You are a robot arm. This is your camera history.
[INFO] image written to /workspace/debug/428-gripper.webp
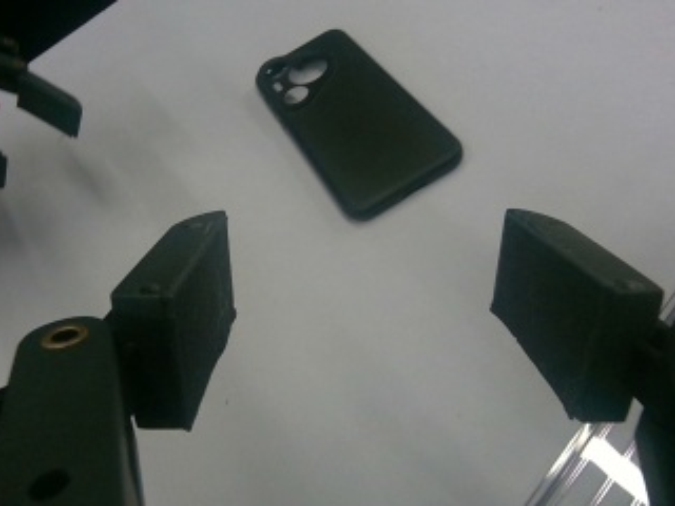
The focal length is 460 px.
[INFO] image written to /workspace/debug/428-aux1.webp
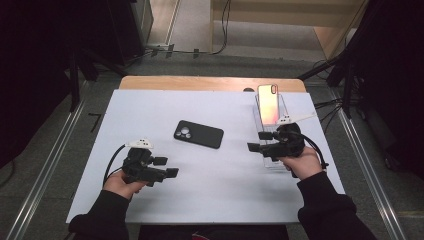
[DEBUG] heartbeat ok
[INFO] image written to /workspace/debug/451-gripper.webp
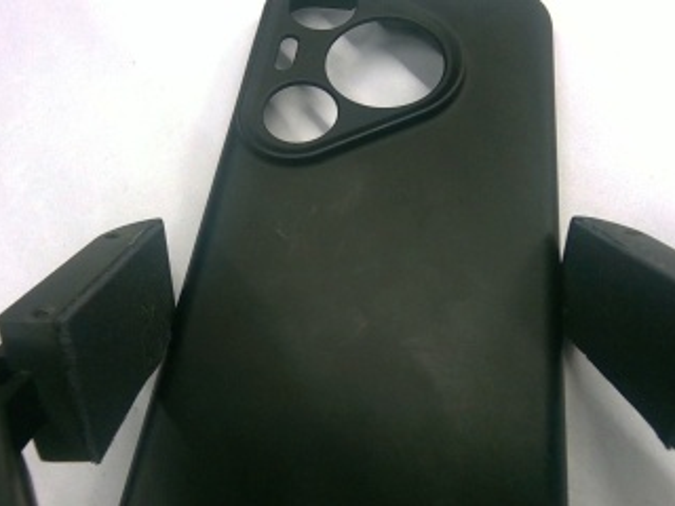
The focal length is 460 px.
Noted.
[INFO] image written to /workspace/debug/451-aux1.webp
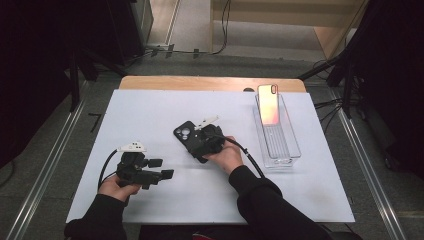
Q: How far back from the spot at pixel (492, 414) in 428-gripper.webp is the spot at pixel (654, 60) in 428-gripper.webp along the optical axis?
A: ~70 millimeters
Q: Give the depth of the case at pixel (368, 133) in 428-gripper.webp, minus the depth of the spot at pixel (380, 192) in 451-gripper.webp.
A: 191 millimeters
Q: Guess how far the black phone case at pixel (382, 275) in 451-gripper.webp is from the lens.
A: ~83 millimeters
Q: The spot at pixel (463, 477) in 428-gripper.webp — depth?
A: ~183 millimeters
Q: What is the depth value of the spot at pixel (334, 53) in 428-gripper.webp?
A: ~329 millimeters
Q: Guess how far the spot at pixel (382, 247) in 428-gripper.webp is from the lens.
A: ~248 millimeters
